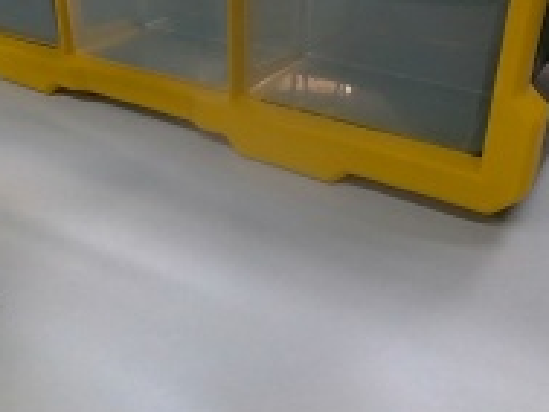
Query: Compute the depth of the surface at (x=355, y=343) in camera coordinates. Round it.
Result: 20 centimetres
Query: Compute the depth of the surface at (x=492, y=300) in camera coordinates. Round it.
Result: 22 centimetres
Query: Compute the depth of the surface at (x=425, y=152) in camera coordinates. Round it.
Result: 26 centimetres
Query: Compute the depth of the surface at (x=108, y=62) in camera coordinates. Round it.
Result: 34 centimetres
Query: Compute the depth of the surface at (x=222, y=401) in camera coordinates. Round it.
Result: 18 centimetres
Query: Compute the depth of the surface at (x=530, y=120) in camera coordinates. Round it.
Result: 23 centimetres
